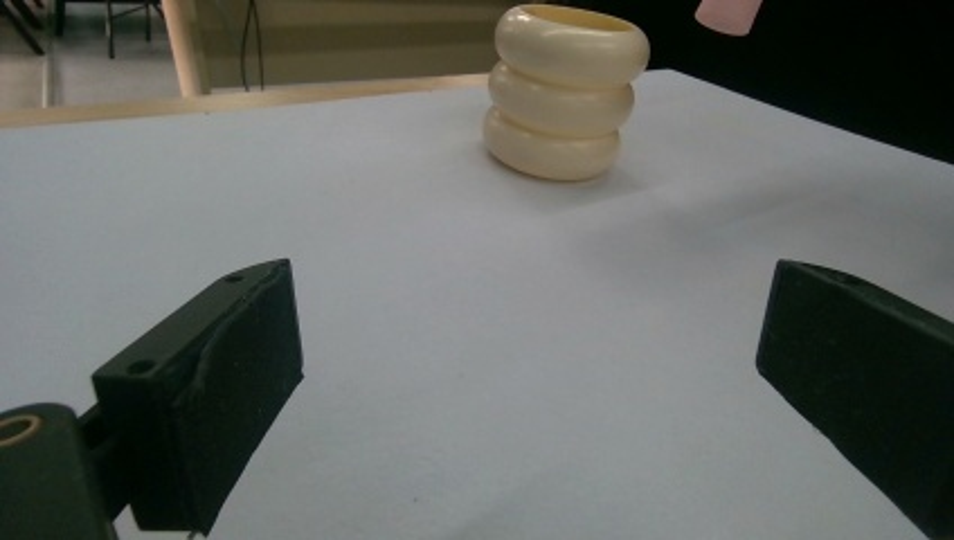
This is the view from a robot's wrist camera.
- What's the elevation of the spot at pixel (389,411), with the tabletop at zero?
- about 0 millimetres
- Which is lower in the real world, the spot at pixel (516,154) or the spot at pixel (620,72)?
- the spot at pixel (516,154)
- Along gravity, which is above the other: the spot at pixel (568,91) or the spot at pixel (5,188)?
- the spot at pixel (568,91)
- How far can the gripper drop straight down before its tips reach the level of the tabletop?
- about 83 millimetres
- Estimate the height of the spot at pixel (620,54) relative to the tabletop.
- about 89 millimetres
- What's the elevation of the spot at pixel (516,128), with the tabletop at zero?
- about 32 millimetres
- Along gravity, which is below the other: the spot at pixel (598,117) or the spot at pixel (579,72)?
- the spot at pixel (598,117)
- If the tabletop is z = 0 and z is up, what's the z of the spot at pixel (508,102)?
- about 48 millimetres
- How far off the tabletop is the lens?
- about 150 millimetres
